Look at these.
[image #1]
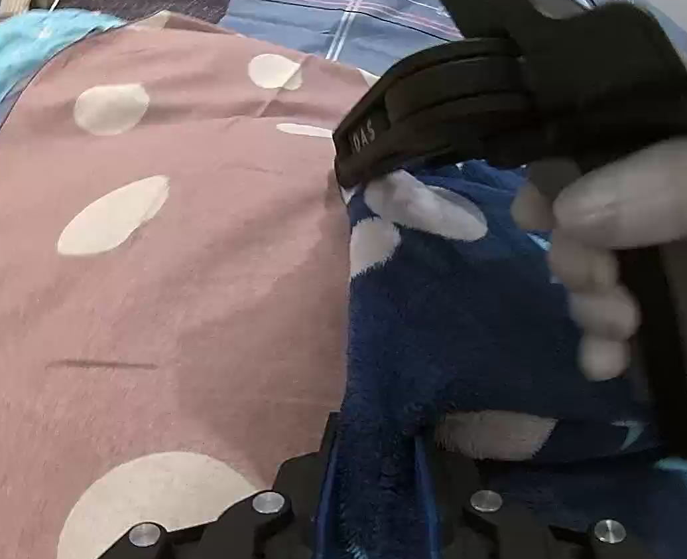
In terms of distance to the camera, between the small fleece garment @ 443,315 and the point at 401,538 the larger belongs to the small fleece garment @ 443,315.
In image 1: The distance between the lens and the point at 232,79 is 39.6 cm.
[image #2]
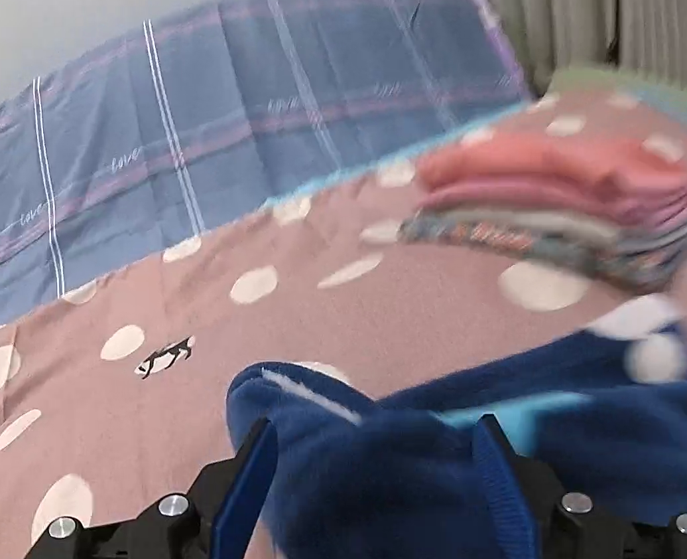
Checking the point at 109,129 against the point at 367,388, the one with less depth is the point at 367,388.
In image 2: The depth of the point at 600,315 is 25.9 cm.
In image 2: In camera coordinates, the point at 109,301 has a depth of 56.1 cm.
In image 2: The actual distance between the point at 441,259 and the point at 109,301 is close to 49.4 cm.
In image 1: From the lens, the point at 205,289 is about 16.3 cm away.
